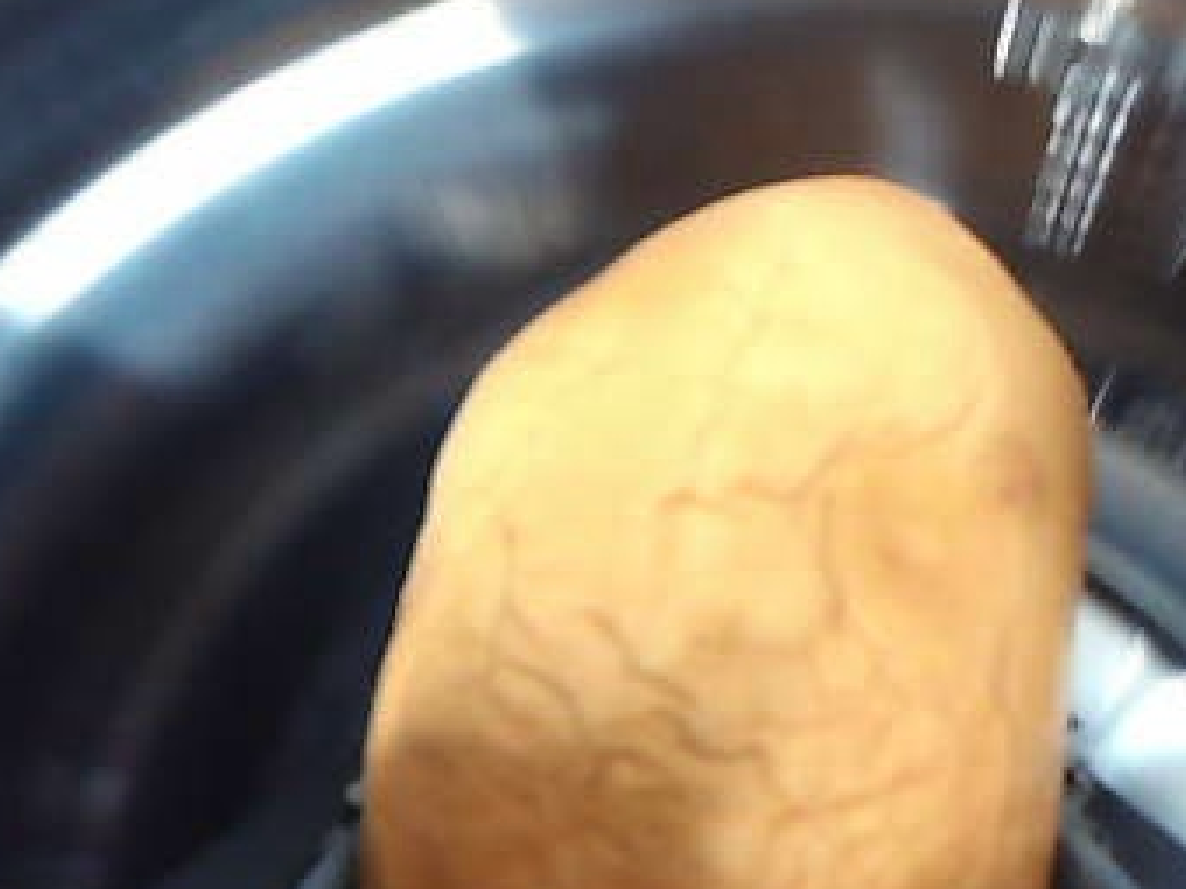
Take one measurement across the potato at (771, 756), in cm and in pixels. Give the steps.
True size ≈ 4.7 cm
Edge pixels: (373, 724), (1063, 781)
Apparent size = sqrt((1063 - 373)^2 + (781 - 724)^2) = 692 px
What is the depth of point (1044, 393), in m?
0.112
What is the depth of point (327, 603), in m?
0.222
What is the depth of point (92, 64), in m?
0.152
